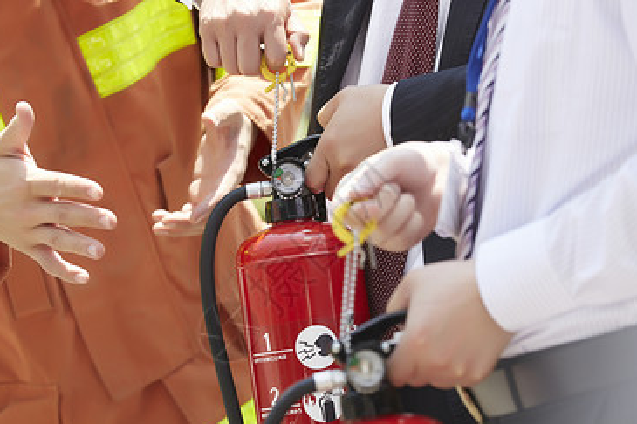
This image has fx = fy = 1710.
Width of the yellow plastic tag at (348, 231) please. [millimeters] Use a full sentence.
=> The true width of the yellow plastic tag at (348, 231) is 40 millimeters.
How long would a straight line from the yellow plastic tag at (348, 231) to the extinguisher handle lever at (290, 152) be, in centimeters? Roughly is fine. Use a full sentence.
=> As the crow flies, the yellow plastic tag at (348, 231) to the extinguisher handle lever at (290, 152) is 33 centimeters.
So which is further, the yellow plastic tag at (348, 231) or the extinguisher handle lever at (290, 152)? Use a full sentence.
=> Given the yellow plastic tag at (348, 231) and the extinguisher handle lever at (290, 152), the farther one from the lens is the extinguisher handle lever.
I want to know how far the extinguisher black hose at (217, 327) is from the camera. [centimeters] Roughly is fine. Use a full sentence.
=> From where the picture was taken, the extinguisher black hose at (217, 327) is about 202 centimeters away.
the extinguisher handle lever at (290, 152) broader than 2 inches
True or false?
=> false
